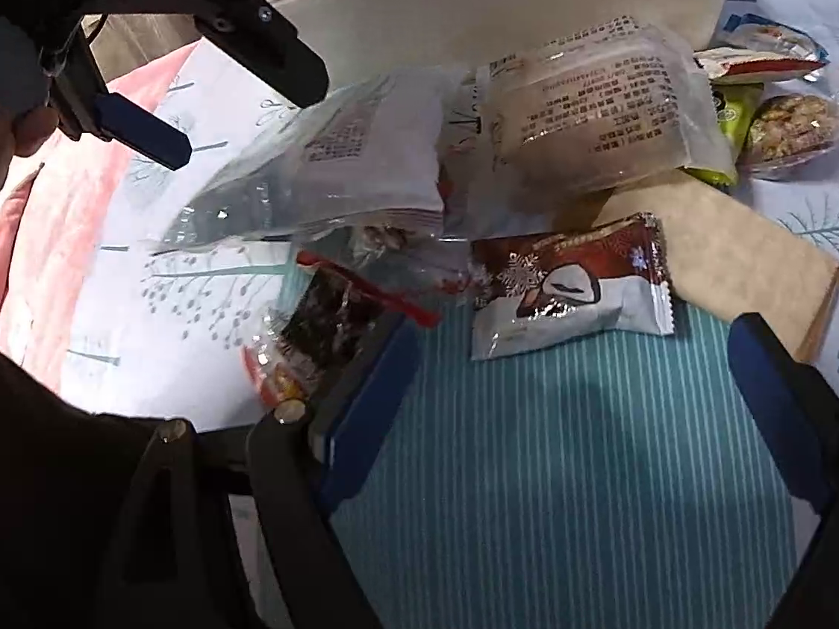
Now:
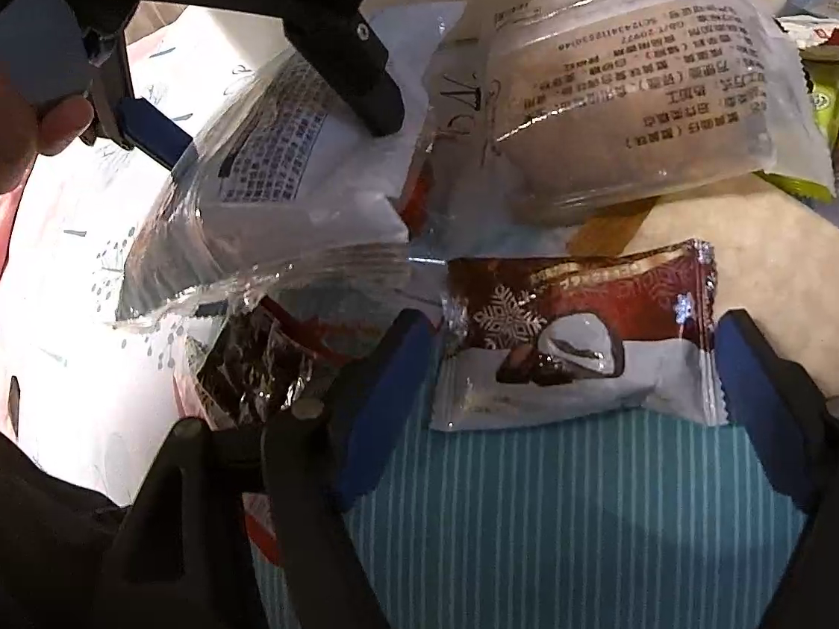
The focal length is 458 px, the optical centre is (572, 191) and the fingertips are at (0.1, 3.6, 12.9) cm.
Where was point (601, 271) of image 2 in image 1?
[580, 237]
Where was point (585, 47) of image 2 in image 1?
[559, 89]
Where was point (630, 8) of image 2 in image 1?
[588, 60]
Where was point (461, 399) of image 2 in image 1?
[493, 333]
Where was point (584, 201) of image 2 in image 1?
[565, 191]
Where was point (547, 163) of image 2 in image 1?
[538, 167]
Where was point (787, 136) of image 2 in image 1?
[697, 143]
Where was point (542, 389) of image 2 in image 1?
[547, 318]
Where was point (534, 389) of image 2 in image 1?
[542, 319]
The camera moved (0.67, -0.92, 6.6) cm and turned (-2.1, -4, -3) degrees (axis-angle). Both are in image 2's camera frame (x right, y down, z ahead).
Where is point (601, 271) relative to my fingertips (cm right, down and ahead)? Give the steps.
In image 1: (580, 237)
Lens distortion: small
Without the rotation = (580, 237) rotated by (2.1, 4, 3) degrees = (610, 221)
Disparity in y = 221 - 271 = -50 px
Pixels from centre = 221 - 191 = 30 px
Depth = (focal length * move down - pixels from centre * move ahead) / disparity = (458 * (-0.92) - 30 * 6.6) / (-50) = (-421.36 - 198) / (-50) = -619.36 / (-50) = 12.4 cm
Right of the camera = (x - centre x) * depth / focal length = (601 - 572) * 12.4 / 458 = 0.8 cm
Down from the camera = (y - centre y) * depth / focal length = (271 - 191) * 12.4 / 458 = 2.2 cm
Offset = (right, down, depth) - fingertips = (0.8, 2.2, 12.4) - (0.1, 3.6, 12.9) = (0.7, -1.4, -0.5) cm
Between the fingers? maybe
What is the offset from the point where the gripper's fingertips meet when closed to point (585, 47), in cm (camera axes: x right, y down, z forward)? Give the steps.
In image 1: (559, 89)
Lens distortion: too large to triangulate
Estimated depth: about 13.1 cm
Right of the camera: about 0.4 cm
Down from the camera: about -4.3 cm
Offset = (right, down, depth) - fingertips = (0.4, -4.3, 13.1) - (0.1, 3.6, 12.9) = (0.3, -7.9, 0.2) cm
Between the fingers? no
